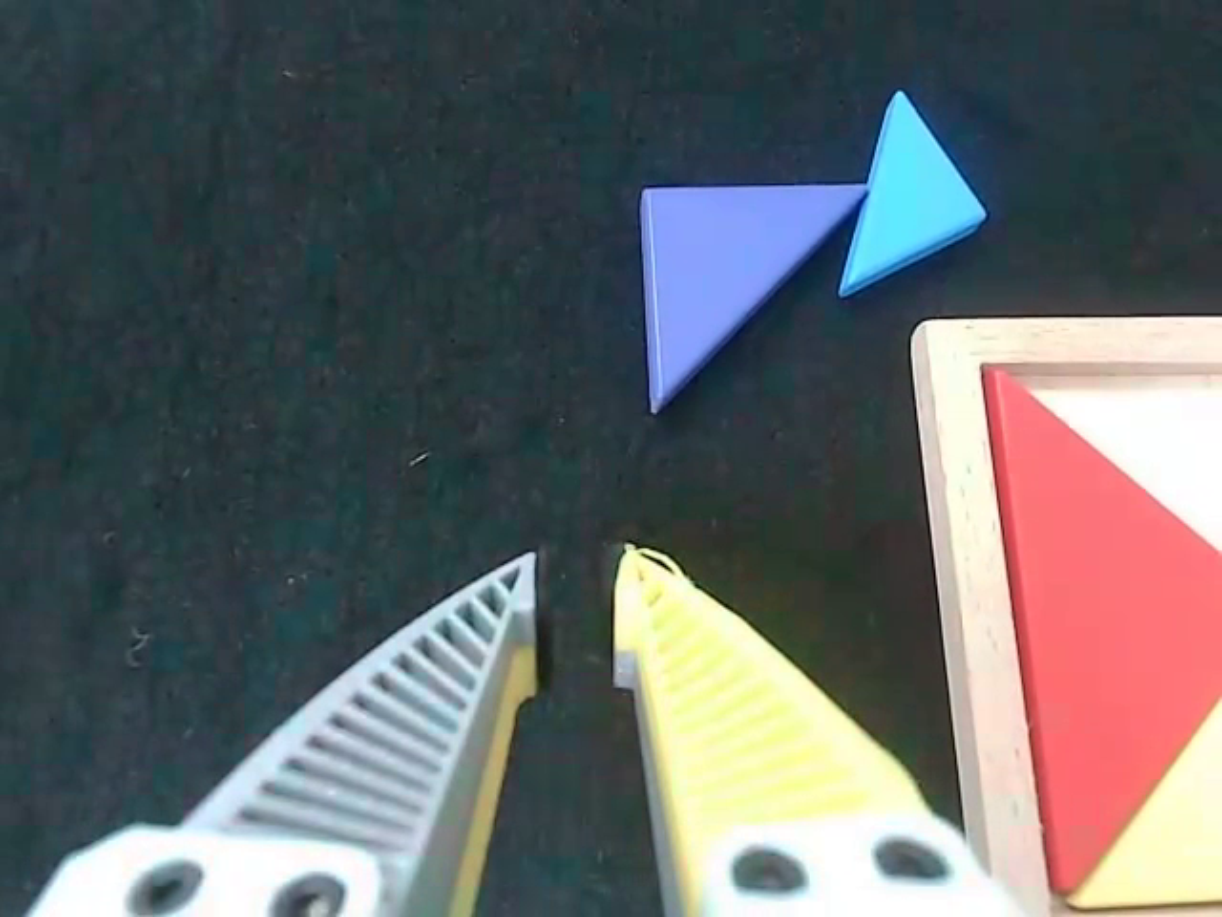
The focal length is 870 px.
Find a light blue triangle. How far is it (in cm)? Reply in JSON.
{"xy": [911, 197], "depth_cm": 18.0}
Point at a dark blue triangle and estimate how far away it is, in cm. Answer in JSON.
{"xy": [724, 274], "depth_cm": 17.5}
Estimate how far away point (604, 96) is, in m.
0.20
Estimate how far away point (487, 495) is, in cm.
17.3
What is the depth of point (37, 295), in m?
0.18
